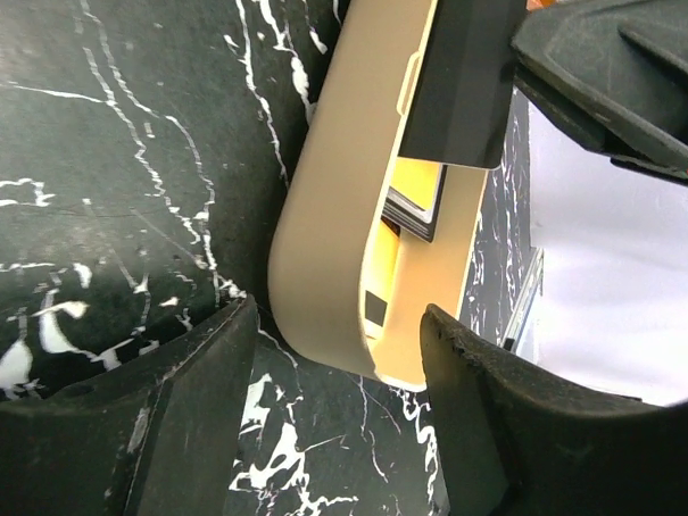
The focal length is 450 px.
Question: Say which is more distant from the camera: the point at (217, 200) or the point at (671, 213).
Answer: The point at (671, 213)

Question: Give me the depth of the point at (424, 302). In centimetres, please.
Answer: 22.1 cm

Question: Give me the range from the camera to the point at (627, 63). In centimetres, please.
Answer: 14.9 cm

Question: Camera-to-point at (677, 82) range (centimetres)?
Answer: 15.0 cm

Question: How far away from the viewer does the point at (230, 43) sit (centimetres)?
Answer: 13.6 cm

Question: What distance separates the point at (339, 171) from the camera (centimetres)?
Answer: 14.6 cm

